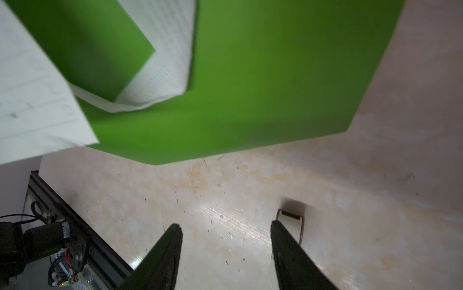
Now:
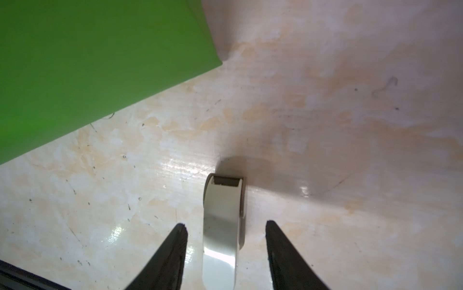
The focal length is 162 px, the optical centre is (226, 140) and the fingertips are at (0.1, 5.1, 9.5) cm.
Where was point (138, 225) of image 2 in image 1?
[214, 236]
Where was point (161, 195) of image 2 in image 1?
[238, 217]
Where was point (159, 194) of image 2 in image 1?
[236, 216]
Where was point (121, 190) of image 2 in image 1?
[210, 207]
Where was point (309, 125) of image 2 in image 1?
[351, 192]
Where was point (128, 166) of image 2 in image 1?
[220, 192]
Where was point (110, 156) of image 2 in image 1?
[210, 182]
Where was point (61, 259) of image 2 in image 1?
[146, 250]
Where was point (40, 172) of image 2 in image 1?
[160, 182]
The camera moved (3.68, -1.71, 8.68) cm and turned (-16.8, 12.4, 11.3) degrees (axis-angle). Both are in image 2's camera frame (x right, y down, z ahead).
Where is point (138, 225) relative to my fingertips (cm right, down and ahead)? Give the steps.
In image 1: (214, 236)
Lens distortion: small
Without the rotation = (214, 236) rotated by (16.8, -12.4, -11.3) degrees = (194, 185)
Shift in x = 194 - 138 = 56 px
Pixels from centre = 194 - 226 = -32 px
Depth = (focal length * move right - pixels from centre * move ahead) / shift = (162 * 3.68 - (-32) * 8.68) / 56 = (596.16 - (-277.76)) / 56 = 873.92 / 56 = 15.6 cm
Right of the camera: about -8.4 cm
Down from the camera: about 7.6 cm
From the fingertips = (right, down, depth) - fingertips = (-8.4, 7.6, 15.6) - (0.1, 5.1, 9.5) = (-8.5, 2.5, 6.1) cm
Is that point where the fingertips would close? no
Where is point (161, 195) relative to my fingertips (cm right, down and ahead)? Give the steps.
In image 1: (238, 217)
Lens distortion: small
Without the rotation = (238, 217) rotated by (16.8, -12.4, -11.3) degrees = (212, 165)
Shift in x = 212 - 161 = 51 px
Pixels from centre = 212 - 226 = -14 px
Depth = (focal length * move right - pixels from centre * move ahead) / shift = (162 * 3.68 - (-14) * 8.68) / 51 = (596.16 - (-121.52)) / 51 = 717.68 / 51 = 14.1 cm
Right of the camera: about -5.6 cm
Down from the camera: about 4.5 cm
From the fingertips = (right, down, depth) - fingertips = (-5.6, 4.5, 14.1) - (0.1, 5.1, 9.5) = (-5.7, -0.6, 4.6) cm
Is that point where the fingertips would close? no
